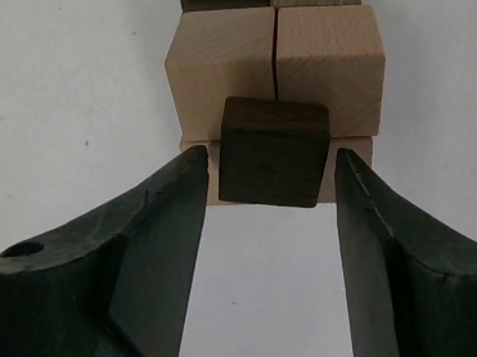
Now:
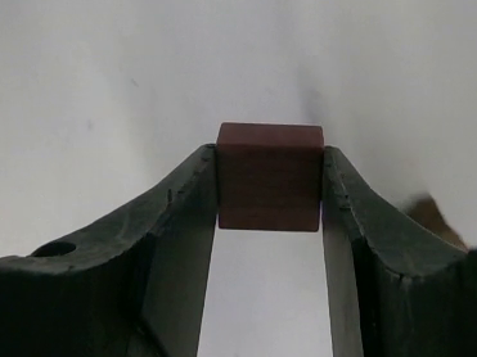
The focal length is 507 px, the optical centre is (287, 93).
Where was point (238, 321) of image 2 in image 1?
[86, 100]
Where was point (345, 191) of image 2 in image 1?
on the gripper
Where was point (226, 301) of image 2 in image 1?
[68, 70]
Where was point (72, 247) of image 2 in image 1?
on the gripper
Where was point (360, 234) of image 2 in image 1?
on the gripper
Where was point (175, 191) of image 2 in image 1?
on the gripper
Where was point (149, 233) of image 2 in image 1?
on the gripper
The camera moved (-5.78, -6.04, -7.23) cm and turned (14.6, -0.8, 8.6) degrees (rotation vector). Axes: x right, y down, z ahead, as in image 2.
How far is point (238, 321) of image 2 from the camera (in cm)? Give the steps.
Match in image 1: (86, 100)
Lens distortion: small
Corrected for the turn = (86, 100) rotated by (-14.6, 0.8, -8.6) degrees = (99, 263)
Shift in x = 99 − 238 = -139 px
Pixels from centre = 99 − 287 = -188 px
Depth = (focal length × move right − pixels from centre × move ahead) / shift = (507 × (-5.78) − (-188) × (-7.23)) / (-139) = (-2930.46 − 1359.24) / (-139) = -4289.7 / (-139) = 30.9 cm
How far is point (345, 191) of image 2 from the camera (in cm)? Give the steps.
Match in image 1: it moves with the camera, so can't triangulate
Depth by eye ≈ 10.5 cm
